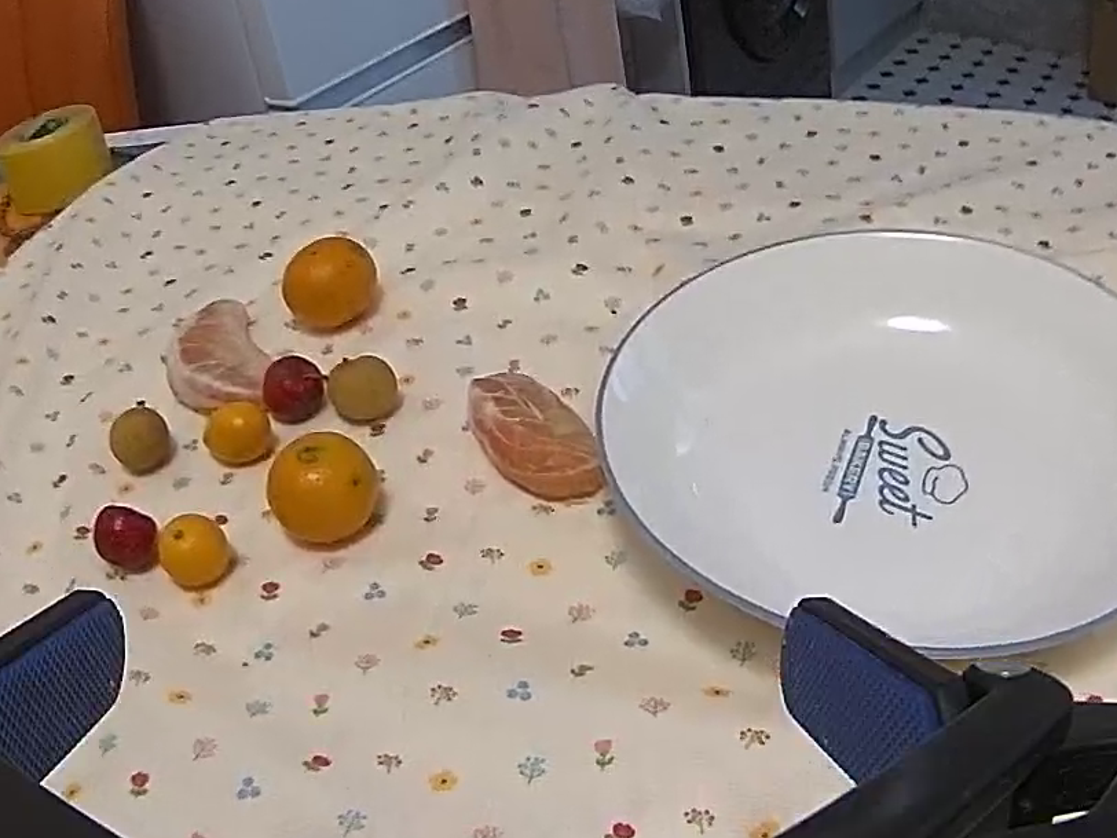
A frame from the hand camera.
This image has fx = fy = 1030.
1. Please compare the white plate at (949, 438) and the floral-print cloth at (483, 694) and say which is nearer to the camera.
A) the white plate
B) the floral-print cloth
B
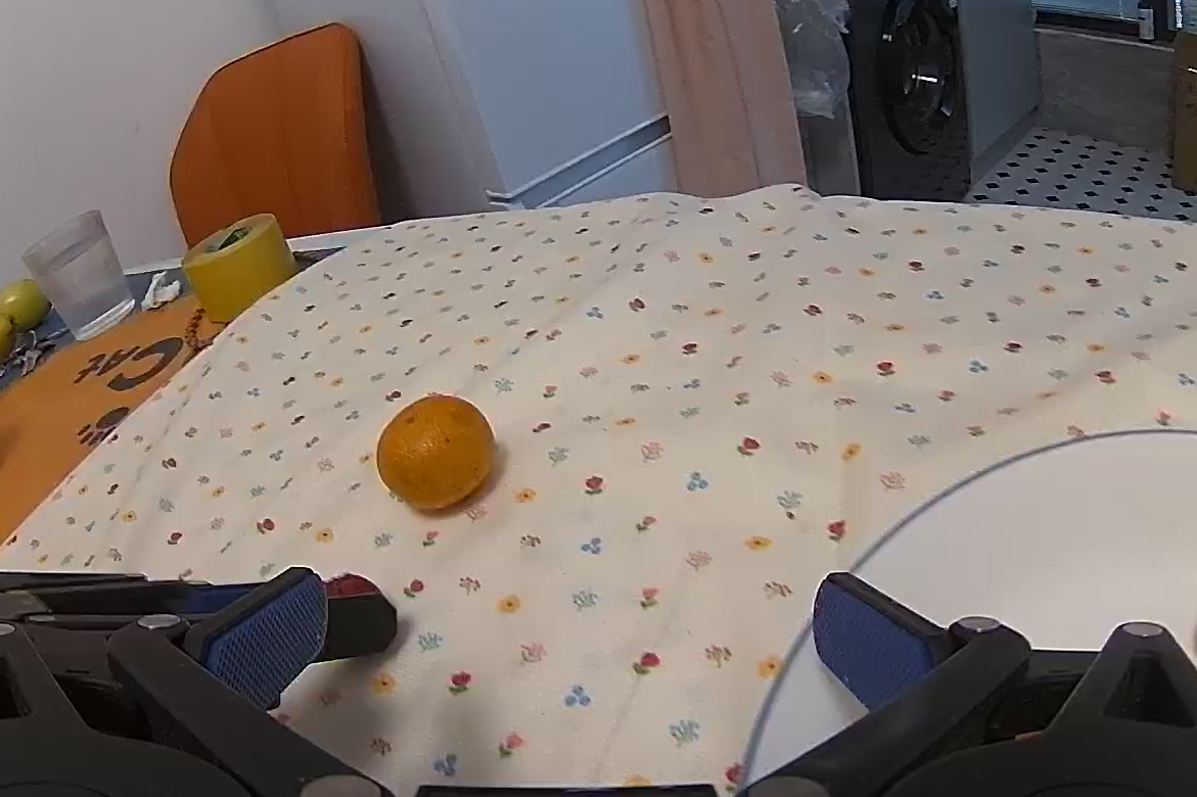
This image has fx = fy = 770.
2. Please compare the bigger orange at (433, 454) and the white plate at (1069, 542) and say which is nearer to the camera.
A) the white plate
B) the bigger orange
A
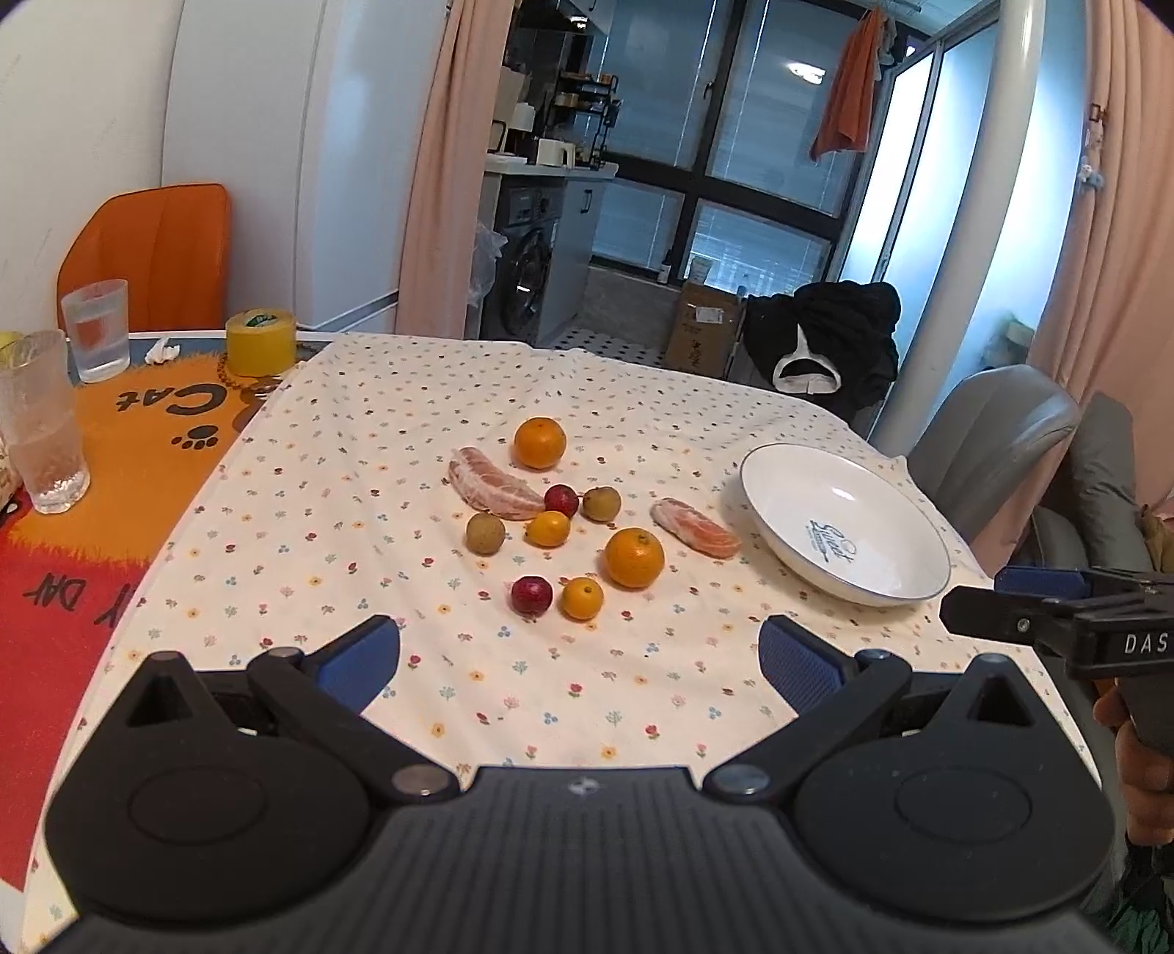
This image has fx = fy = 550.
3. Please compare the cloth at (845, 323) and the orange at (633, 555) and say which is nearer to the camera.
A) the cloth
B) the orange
B
